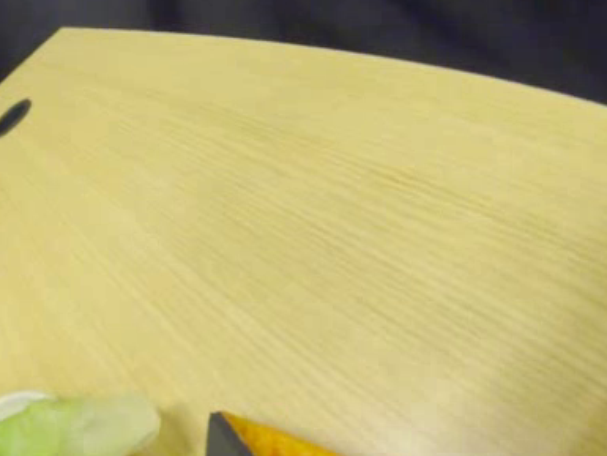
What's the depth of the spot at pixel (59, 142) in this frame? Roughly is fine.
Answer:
14in or so.
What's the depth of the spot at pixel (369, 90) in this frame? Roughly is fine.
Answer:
11in or so.
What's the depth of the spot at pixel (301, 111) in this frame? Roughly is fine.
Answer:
11in or so.
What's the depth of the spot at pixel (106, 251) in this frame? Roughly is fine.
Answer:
10in or so.
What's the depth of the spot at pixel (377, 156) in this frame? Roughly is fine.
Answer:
10in or so.
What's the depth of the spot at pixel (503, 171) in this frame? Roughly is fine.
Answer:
8in or so.
